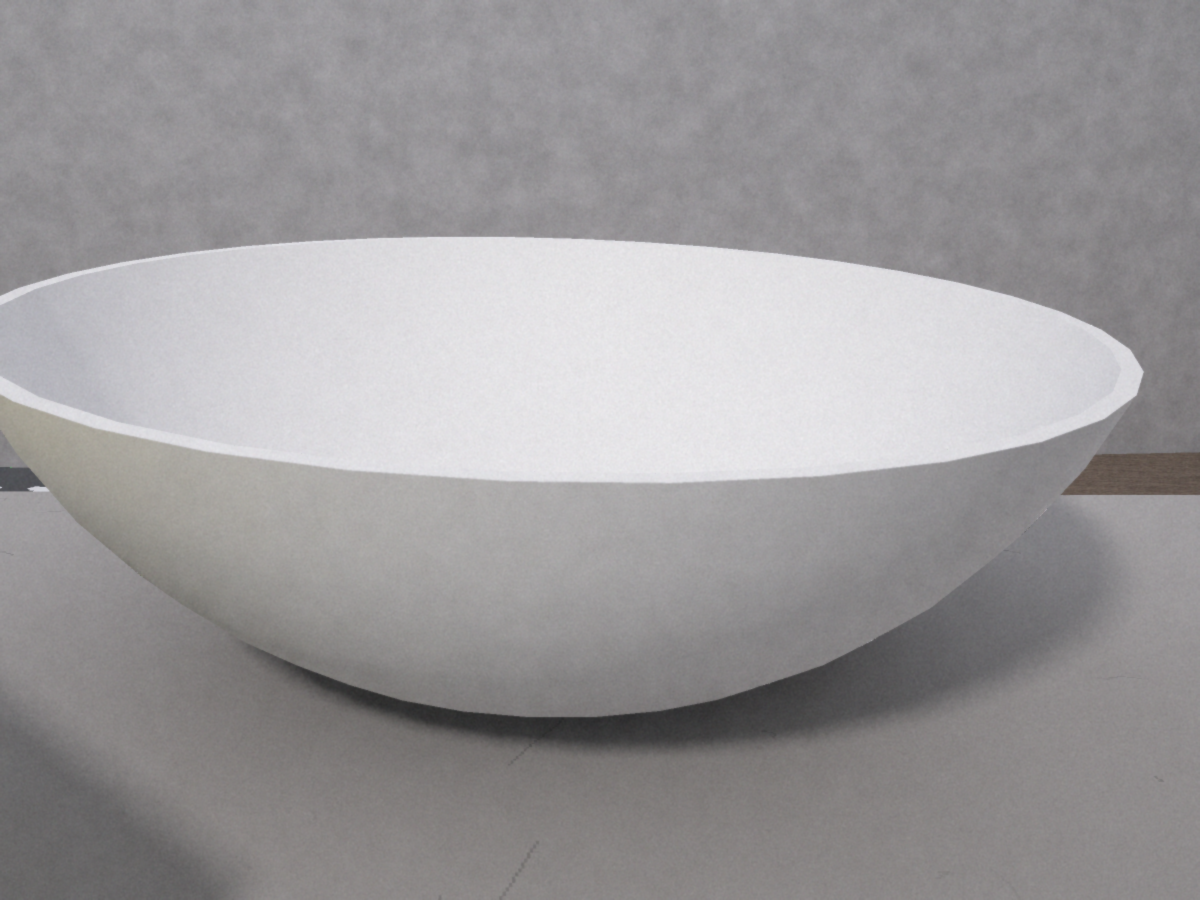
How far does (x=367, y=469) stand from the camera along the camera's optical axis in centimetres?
12.3

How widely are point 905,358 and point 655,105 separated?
2.343 m

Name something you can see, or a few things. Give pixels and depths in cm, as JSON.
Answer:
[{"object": "bowl", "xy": [550, 397], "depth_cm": 28.4}]

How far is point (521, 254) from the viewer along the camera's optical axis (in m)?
0.293

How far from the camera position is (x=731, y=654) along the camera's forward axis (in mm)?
149

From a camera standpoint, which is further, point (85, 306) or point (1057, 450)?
point (85, 306)

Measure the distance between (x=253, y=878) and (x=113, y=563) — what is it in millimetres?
107

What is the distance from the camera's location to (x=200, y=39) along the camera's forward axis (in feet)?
7.585

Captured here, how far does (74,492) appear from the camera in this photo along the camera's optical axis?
0.149 metres

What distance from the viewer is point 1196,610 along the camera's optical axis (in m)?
0.231

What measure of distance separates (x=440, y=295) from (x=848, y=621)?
162mm

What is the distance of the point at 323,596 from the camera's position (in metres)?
0.139

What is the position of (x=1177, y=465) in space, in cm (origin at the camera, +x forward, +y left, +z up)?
(285.2, -134.0, -3.6)

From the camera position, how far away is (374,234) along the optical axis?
247.3 cm

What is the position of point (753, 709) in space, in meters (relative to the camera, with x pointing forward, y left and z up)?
(0.189, -0.024, -0.040)

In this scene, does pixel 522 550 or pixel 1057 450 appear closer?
pixel 522 550

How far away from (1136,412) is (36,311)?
118.87 inches
